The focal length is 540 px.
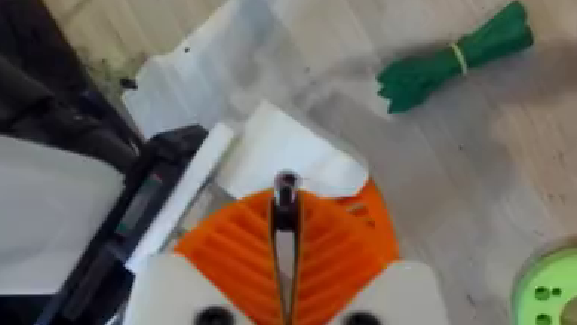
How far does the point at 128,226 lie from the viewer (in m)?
0.213

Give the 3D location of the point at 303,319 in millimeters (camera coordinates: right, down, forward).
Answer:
(4, 41, 141)

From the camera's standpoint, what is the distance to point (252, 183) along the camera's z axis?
8.42 inches

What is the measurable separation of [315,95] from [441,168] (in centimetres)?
10.1

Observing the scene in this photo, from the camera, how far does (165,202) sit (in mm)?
209

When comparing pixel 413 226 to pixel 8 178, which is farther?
pixel 413 226

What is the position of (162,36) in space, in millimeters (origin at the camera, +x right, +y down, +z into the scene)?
(-93, -93, 404)

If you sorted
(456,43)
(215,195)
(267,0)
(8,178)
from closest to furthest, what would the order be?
(8,178), (215,195), (456,43), (267,0)

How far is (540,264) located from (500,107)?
10.8cm

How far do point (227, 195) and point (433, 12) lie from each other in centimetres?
21.7

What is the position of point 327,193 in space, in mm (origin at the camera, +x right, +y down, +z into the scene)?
(15, 12, 213)

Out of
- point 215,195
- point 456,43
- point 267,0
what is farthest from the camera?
point 267,0

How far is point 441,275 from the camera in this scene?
1.275 feet

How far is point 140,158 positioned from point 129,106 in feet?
0.725

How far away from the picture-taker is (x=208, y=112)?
40.5 cm

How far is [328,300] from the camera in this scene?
146 mm

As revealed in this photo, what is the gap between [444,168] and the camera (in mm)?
377

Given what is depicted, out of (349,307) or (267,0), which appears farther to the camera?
(267,0)

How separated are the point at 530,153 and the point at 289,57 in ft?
0.573

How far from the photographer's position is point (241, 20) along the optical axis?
389mm

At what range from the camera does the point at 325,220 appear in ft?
0.566

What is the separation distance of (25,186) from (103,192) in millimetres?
31

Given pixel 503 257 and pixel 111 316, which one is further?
pixel 503 257
